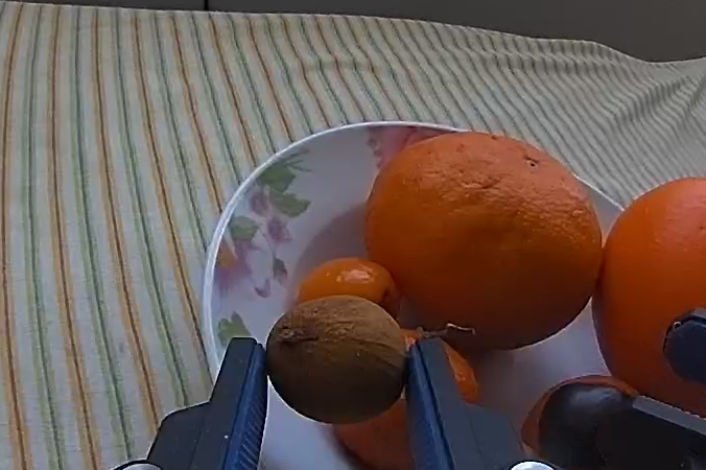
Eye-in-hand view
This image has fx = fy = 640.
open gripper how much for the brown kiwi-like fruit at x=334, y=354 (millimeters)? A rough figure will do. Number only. 25
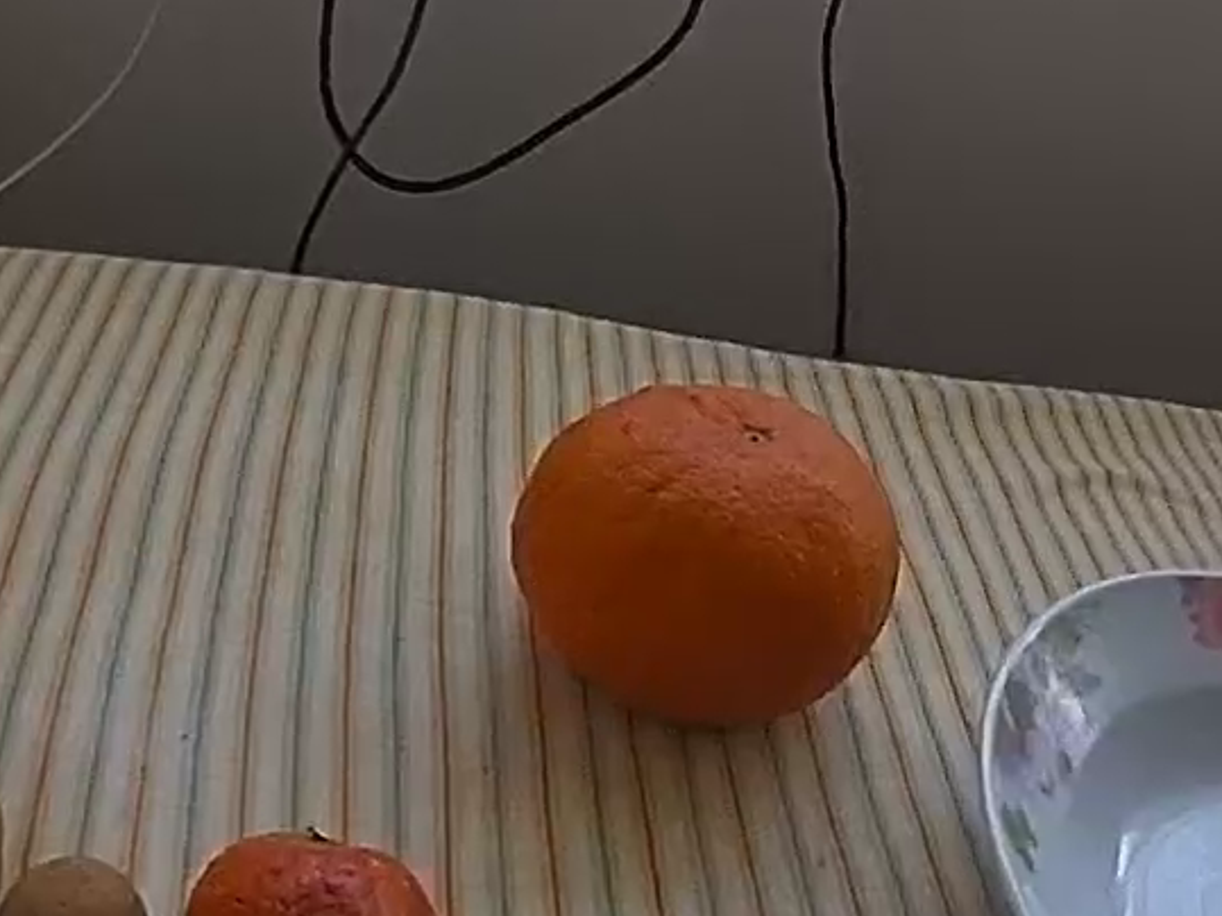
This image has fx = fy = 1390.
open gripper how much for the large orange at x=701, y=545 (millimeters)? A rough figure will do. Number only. 73
